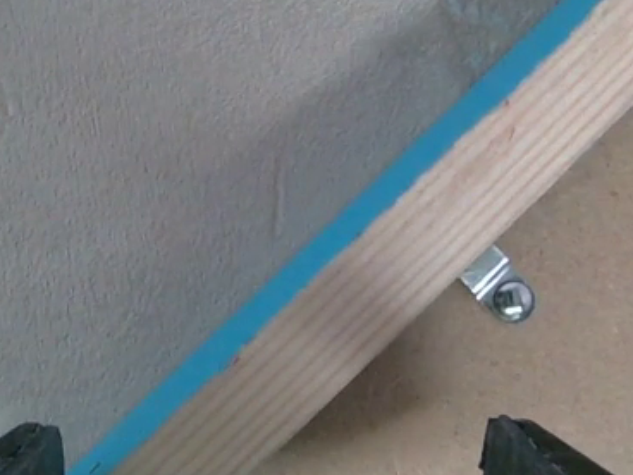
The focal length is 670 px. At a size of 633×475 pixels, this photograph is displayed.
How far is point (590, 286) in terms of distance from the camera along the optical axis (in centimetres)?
11.7

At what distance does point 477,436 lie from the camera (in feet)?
0.399

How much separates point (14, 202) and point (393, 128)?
6.5 centimetres

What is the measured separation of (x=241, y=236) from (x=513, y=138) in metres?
0.046

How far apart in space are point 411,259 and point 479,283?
1.8 centimetres

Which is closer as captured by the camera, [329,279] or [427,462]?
[329,279]

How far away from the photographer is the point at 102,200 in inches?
4.30

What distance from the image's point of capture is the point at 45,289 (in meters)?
0.109

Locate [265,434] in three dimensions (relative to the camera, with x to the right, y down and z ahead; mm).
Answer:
(-8, 29, 99)

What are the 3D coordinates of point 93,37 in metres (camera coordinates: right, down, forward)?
(-0.036, -0.033, 0.106)

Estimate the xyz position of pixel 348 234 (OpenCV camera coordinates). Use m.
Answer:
(0.005, 0.000, 0.101)

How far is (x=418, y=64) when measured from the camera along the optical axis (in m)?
0.116

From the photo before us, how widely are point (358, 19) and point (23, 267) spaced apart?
0.070 metres

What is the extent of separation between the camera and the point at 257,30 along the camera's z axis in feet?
0.362

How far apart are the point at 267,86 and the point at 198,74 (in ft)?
0.038

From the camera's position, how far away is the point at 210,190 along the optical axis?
11.2cm

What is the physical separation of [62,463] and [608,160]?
9.9 cm

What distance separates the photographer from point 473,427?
0.398ft

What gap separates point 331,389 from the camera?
0.100 meters

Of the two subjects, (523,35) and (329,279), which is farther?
(523,35)
